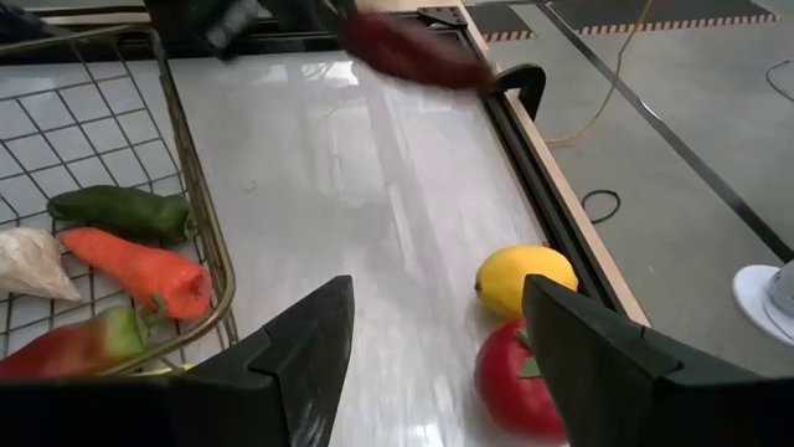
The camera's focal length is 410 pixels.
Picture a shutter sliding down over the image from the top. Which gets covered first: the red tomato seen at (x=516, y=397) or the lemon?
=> the lemon
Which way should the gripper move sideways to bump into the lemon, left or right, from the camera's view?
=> right
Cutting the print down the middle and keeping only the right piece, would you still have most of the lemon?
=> yes
